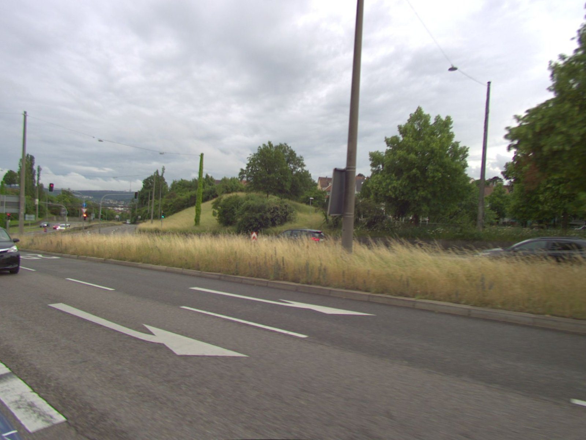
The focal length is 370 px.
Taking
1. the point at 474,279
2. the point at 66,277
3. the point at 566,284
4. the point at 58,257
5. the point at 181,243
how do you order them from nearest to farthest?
the point at 566,284 → the point at 474,279 → the point at 66,277 → the point at 181,243 → the point at 58,257

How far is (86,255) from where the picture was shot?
1743 cm

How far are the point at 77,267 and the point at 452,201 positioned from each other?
27.2 meters

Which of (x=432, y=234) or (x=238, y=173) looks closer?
(x=432, y=234)

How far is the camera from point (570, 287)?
273 inches

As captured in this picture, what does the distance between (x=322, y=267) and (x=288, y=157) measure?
57388mm

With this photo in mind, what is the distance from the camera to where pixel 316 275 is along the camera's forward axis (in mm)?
9785

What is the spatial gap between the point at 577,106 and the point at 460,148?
24701 mm

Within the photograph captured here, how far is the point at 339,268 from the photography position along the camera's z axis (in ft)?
32.3

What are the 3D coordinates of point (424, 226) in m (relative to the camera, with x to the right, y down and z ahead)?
(10.68, 0.54, 30.54)

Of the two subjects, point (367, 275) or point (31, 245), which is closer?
point (367, 275)

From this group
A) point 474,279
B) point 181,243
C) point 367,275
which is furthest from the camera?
point 181,243

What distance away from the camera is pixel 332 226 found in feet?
121

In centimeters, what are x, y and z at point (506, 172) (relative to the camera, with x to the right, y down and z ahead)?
(1643, -353, 2936)

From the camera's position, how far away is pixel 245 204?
1640 inches

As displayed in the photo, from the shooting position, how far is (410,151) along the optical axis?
30.1 m

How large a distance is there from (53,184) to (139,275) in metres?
40.0

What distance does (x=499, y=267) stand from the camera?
392 inches

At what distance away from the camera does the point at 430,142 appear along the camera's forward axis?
28.7 metres

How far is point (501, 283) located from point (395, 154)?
79.4 ft

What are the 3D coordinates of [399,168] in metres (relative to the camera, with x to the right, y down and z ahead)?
(9.02, -4.32, 31.94)

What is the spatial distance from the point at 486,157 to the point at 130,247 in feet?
86.5
